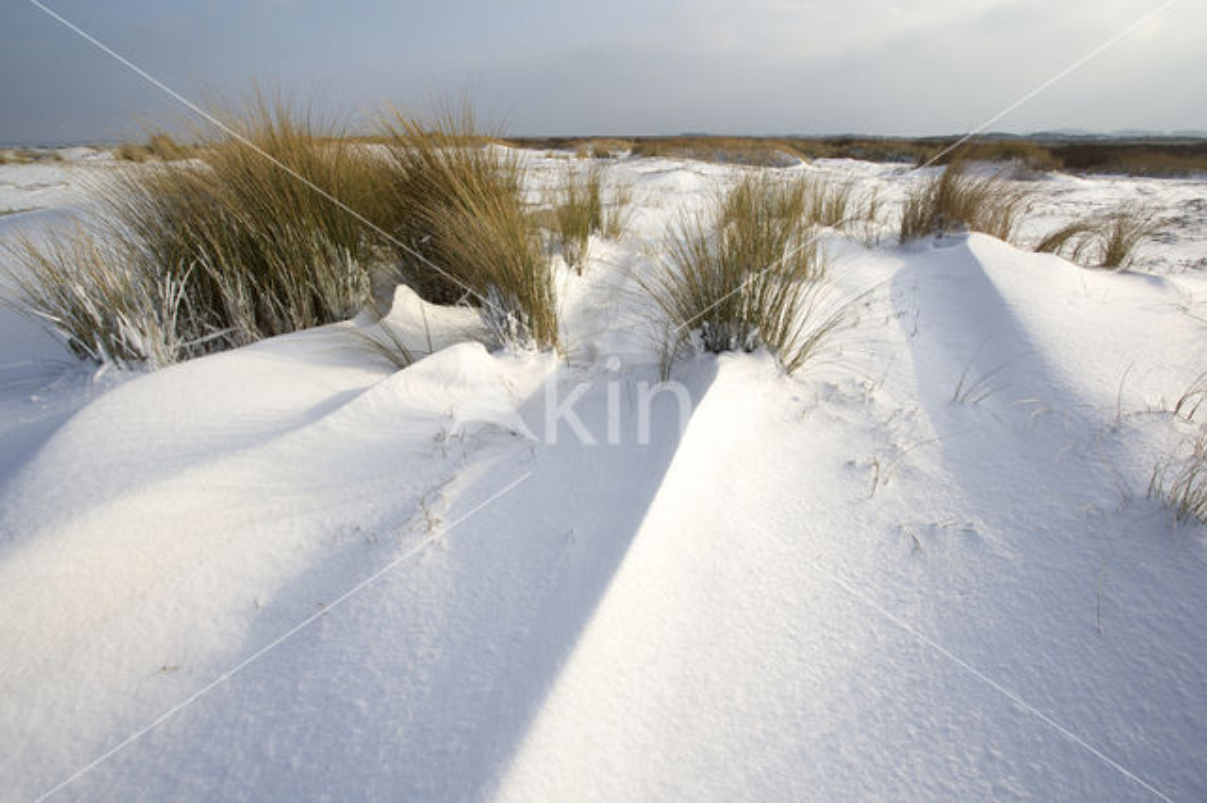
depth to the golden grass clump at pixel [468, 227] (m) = 2.02
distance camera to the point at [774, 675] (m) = 1.04
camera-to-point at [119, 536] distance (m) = 1.21
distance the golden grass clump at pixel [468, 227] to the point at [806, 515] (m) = 1.41
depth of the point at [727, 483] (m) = 1.37
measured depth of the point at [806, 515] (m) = 1.30
